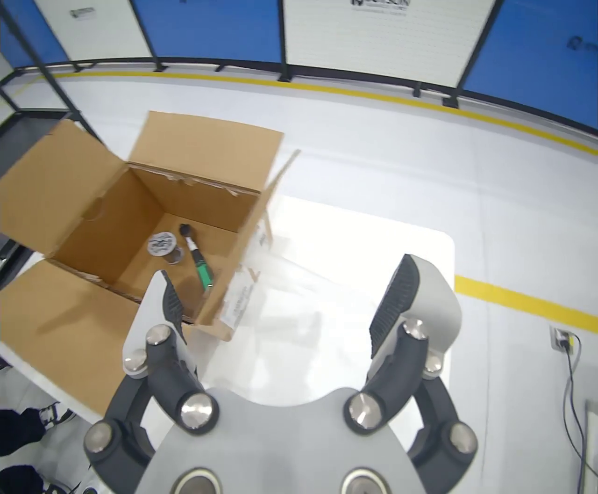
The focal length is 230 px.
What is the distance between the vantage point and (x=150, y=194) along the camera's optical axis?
20.35 inches

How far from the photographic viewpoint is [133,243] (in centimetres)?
50.8

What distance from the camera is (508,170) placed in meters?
1.447

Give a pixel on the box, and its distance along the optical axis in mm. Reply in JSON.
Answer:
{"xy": [149, 191], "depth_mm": 511}

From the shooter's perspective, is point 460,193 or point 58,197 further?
point 460,193

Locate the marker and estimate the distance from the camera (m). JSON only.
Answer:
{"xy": [201, 267], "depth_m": 0.472}

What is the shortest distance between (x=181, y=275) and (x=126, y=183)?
0.222 m

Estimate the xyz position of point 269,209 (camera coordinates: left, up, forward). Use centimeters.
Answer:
(5.7, 9.0, 55.5)

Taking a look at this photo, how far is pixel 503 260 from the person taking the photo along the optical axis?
113.1cm

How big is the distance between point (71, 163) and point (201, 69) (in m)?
2.324

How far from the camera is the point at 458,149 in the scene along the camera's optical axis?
1.553 m

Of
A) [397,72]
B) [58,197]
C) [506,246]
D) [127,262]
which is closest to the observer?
[58,197]

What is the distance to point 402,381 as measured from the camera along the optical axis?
6.3 centimetres

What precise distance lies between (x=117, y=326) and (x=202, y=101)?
2085 millimetres

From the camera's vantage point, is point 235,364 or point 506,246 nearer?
point 235,364

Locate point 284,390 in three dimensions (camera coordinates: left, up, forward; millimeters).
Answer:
(13, -244, 381)

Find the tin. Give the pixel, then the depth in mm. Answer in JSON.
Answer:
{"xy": [164, 245], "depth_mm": 462}

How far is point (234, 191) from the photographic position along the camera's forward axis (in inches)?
15.71

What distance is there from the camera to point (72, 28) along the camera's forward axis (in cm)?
178.6

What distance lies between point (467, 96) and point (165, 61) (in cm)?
276.3
